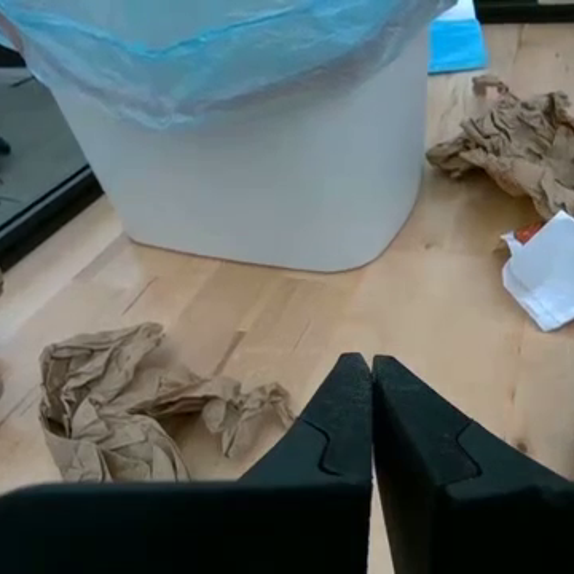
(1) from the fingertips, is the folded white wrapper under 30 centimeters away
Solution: yes
